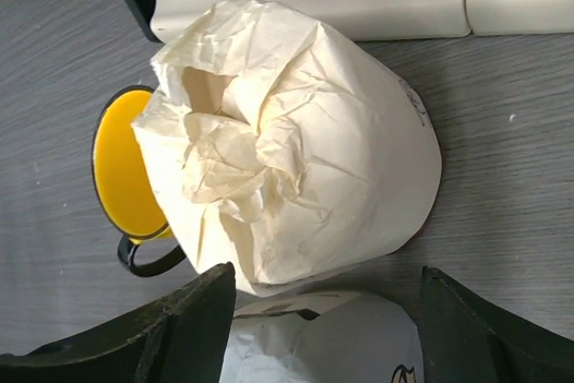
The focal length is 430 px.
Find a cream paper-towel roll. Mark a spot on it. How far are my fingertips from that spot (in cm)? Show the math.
Where the fingertips would meet: pixel (324, 279), depth ~ 14.9 cm
Cream paper-towel roll: pixel (298, 151), depth ~ 15.3 cm
Ahead = object depth - fingertip depth = 15.3 - 14.9 = 0.4 cm
Right of the fingertips ~ -0.9 cm
Down from the fingertips ~ -4.5 cm
Total distance = sqrt(ahead**2 + right**2 + down**2) = sqrt(0.4**2 + (-0.9)**2 + (-4.5)**2) = 4.6 cm
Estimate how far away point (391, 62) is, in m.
0.250
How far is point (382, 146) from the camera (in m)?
0.154
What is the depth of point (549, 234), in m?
0.215
